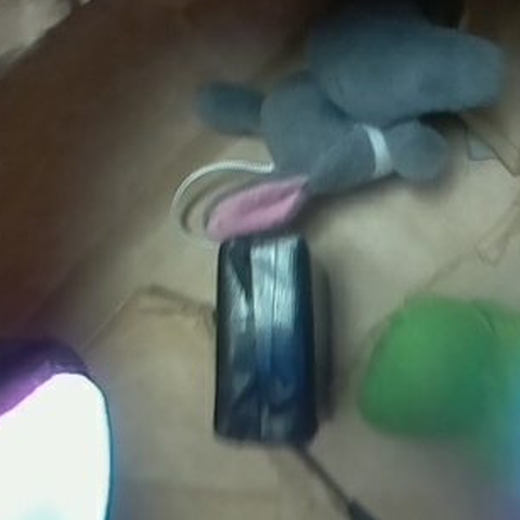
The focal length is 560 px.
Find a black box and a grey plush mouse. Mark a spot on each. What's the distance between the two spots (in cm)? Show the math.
Black box: at (268, 339), depth: about 12.7 cm
Grey plush mouse: at (361, 105), depth: about 13.7 cm
Gap in the image plane: about 5.9 cm
Depth gap = 13.7 - 12.7 = 1.0 cm
Total distance = sqrt(gap in the image plane^2 + depth gap^2) = sqrt(5.9^2 + 1.0^2) = 6.0 cm
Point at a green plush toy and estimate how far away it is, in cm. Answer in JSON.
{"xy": [454, 366], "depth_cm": 13.1}
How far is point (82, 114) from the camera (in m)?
0.154
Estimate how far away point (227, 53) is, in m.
0.169
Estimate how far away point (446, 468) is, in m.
0.152
